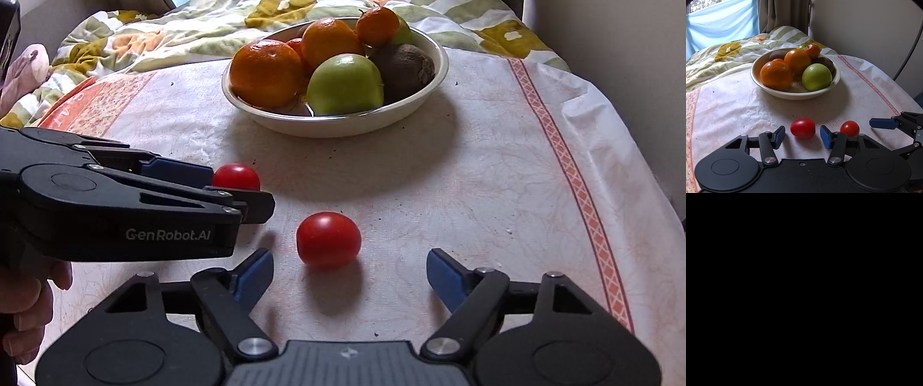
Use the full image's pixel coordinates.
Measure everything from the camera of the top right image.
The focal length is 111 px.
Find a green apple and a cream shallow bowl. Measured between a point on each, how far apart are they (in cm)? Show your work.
Green apple: pixel (816, 77), depth ≈ 18.8 cm
Cream shallow bowl: pixel (836, 80), depth ≈ 20.8 cm
Gap in the image plane ≈ 4.2 cm
Depth gap = 20.8 - 18.8 = 2.0 cm
Straight-line distance = √(gap in the image plane² + depth gap²) = √(4.2² + 2.0²) = 4.7 cm
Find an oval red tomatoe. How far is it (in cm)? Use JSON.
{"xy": [803, 128], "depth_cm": 14.5}
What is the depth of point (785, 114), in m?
0.19
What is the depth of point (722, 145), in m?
0.14
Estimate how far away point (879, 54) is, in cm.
60.0
